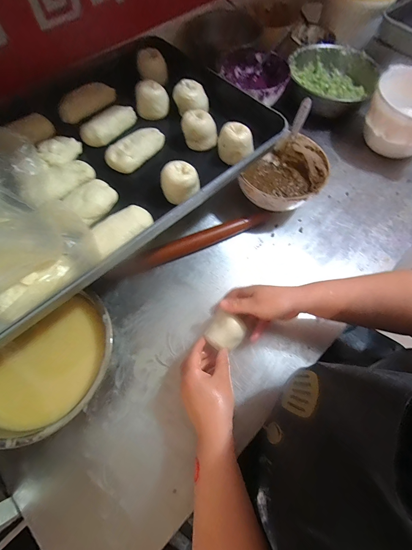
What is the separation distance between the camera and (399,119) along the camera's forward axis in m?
0.552

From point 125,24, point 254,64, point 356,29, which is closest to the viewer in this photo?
point 125,24

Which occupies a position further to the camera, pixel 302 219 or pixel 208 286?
pixel 302 219

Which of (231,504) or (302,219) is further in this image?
(302,219)

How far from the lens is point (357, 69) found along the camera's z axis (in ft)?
2.343

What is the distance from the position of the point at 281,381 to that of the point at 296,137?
472 mm

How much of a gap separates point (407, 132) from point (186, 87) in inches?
18.52

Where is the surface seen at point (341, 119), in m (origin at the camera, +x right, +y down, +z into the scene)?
(0.333, -0.382, 0.651)

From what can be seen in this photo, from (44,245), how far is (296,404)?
359 mm

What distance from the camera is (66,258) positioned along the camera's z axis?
0.345 m

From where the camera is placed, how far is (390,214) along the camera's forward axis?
0.567 metres

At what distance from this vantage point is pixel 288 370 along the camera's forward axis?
42.2cm

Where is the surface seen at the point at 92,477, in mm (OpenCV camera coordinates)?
(-159, 284, 364)

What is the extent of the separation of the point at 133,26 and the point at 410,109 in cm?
69.4

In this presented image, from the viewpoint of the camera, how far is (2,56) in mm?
512

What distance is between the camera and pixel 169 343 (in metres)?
0.441

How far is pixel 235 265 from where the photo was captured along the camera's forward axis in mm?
512

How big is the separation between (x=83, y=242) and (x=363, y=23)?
977 mm

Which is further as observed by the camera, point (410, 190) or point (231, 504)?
point (410, 190)

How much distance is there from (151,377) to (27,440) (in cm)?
16.9

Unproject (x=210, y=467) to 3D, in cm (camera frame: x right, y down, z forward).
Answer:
(0.5, 22.0, 29.7)

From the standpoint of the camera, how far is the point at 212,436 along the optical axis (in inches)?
12.46

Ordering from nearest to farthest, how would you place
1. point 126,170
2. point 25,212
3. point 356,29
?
1. point 25,212
2. point 126,170
3. point 356,29
